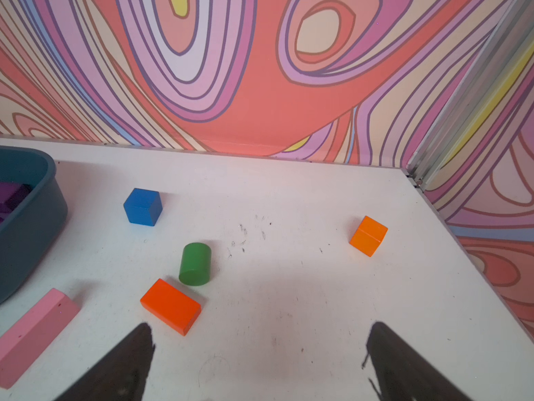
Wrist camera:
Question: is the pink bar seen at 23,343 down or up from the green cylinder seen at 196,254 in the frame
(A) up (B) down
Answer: (B)

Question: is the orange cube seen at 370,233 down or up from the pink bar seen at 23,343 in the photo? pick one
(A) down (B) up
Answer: (B)

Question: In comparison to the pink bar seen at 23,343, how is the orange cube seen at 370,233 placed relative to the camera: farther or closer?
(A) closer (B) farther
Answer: (B)

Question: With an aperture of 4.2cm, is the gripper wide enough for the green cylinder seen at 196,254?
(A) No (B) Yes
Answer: (B)

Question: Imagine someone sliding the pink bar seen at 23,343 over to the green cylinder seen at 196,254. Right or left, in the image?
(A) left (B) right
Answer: (B)

